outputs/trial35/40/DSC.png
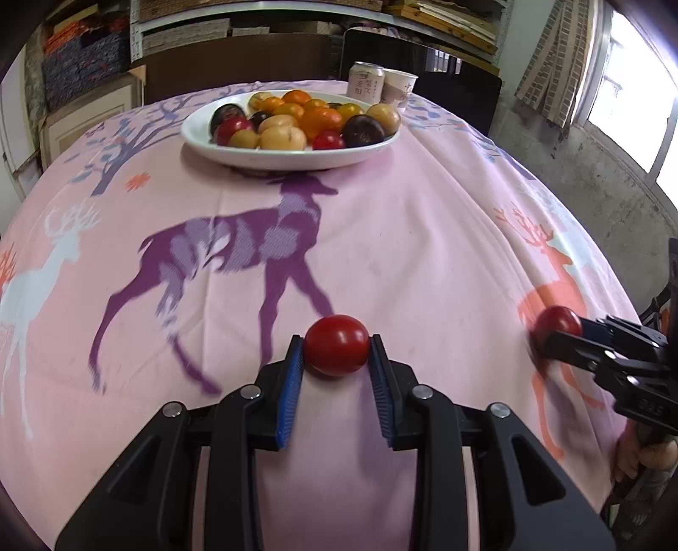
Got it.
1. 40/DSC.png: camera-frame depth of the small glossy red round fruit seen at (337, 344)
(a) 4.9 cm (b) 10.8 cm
(b) 10.8 cm
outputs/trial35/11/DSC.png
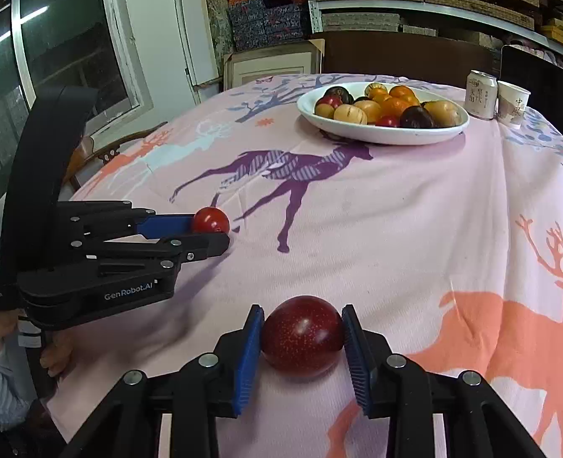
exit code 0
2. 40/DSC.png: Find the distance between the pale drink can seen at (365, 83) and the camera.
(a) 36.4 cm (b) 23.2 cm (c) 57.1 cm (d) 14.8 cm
(a) 36.4 cm
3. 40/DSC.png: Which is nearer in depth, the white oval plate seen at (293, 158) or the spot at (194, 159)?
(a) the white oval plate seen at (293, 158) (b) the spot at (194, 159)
(a) the white oval plate seen at (293, 158)
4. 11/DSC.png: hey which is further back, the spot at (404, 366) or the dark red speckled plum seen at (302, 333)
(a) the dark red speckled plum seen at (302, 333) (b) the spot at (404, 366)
(a) the dark red speckled plum seen at (302, 333)
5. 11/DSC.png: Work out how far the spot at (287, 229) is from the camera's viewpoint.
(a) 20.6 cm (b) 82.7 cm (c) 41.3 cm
(a) 20.6 cm
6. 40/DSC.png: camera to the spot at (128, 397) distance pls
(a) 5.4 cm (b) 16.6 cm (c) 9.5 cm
(c) 9.5 cm
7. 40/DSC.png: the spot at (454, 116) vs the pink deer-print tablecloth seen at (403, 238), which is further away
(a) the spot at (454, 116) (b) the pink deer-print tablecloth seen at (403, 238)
(a) the spot at (454, 116)
